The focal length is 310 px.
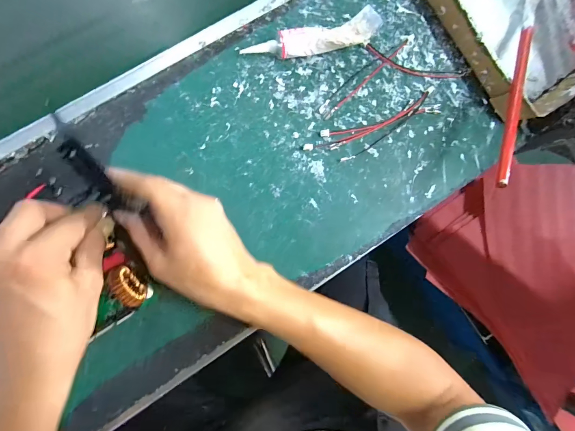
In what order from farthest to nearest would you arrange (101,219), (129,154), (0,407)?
1. (129,154)
2. (101,219)
3. (0,407)

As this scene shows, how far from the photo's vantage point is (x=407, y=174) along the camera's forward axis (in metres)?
0.345

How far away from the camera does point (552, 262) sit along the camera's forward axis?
2.829 feet

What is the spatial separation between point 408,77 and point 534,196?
31.13 inches

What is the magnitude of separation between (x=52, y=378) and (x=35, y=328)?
4.1 centimetres

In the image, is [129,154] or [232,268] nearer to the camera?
[232,268]

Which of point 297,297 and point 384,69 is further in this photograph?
point 384,69

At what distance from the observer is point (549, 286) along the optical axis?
89.6 cm

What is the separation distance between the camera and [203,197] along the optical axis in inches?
10.37

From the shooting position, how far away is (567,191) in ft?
2.846

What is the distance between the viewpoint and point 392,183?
0.341m

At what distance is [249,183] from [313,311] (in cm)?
14.1

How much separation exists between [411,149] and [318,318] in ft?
0.683

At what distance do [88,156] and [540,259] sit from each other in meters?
1.106

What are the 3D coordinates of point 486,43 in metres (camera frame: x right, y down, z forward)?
(0.208, -0.180, 0.328)

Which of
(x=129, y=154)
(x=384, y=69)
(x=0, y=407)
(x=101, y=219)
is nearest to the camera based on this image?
(x=0, y=407)

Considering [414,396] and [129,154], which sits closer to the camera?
[414,396]

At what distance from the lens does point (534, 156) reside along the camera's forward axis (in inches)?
34.03

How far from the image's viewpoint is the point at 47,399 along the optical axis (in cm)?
21.2

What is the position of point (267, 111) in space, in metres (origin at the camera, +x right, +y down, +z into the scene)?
(-0.021, -0.108, 0.328)

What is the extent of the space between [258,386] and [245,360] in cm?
9.0

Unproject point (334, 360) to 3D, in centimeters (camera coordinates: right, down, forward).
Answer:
(4.2, 12.9, 27.8)

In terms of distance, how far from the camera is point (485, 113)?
0.361 m
